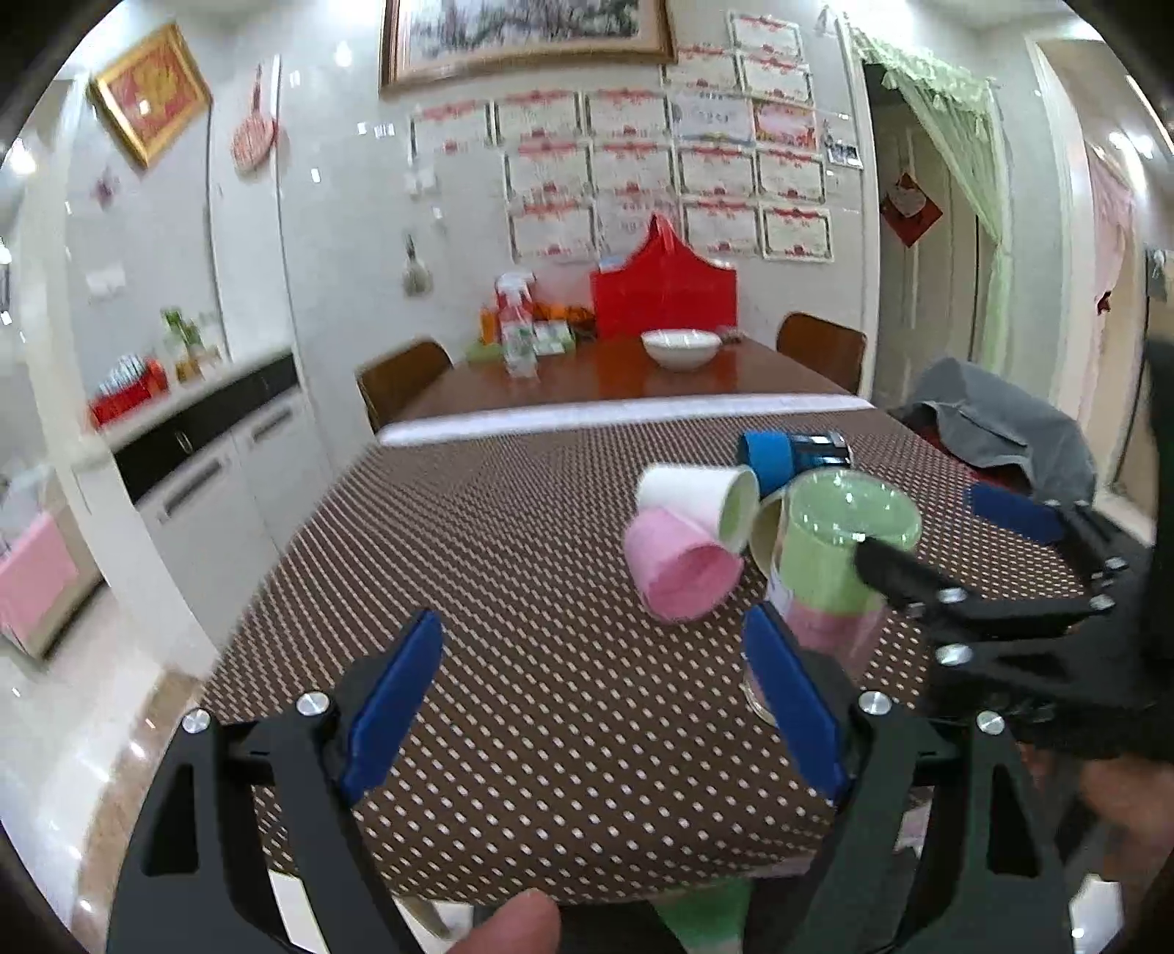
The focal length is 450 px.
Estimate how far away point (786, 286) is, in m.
1.336
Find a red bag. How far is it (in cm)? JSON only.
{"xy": [666, 286], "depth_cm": 115.2}
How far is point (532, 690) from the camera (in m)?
0.258
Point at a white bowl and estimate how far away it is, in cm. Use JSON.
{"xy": [682, 349], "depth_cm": 85.5}
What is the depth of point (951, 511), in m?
0.370
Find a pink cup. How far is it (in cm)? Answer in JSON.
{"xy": [682, 571], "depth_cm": 28.7}
